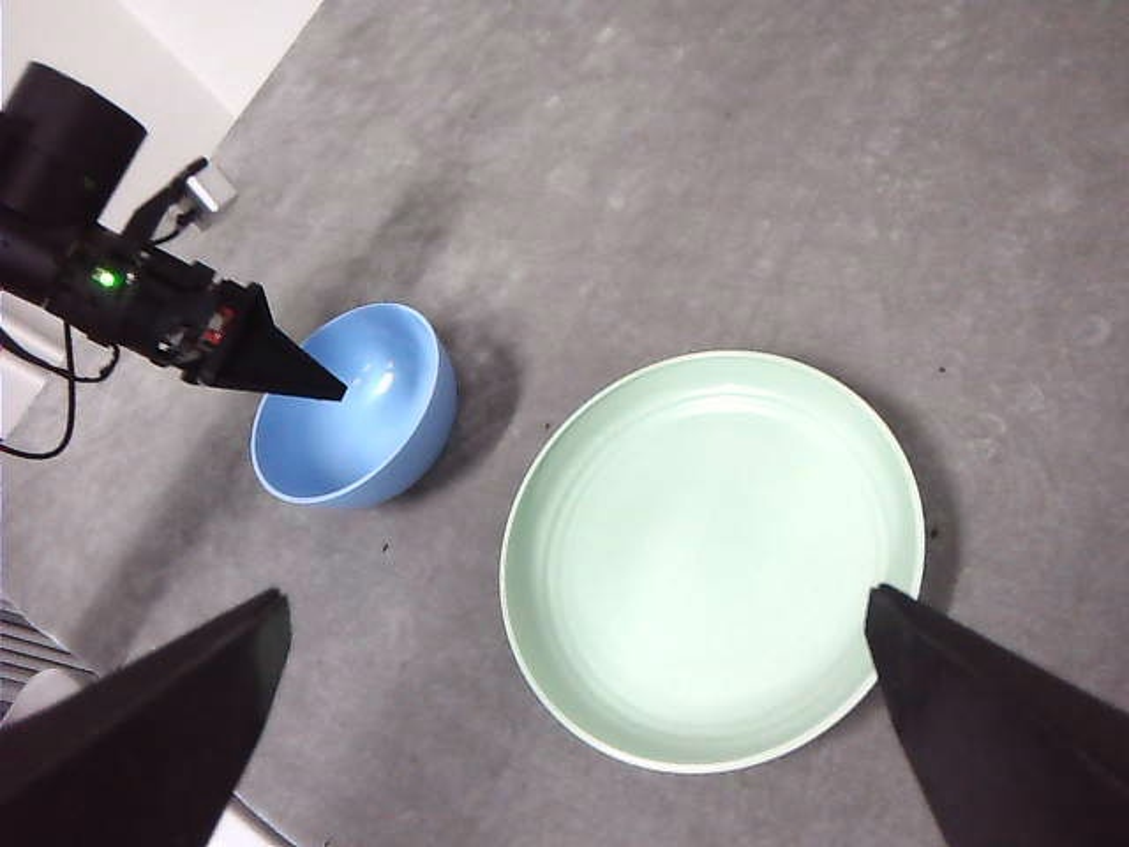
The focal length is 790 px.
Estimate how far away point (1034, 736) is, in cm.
8.3
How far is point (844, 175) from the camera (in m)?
0.46
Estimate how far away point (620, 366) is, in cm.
46.0
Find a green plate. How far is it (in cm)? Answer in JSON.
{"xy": [708, 524], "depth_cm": 38.3}
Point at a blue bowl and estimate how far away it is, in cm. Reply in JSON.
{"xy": [346, 454], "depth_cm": 51.0}
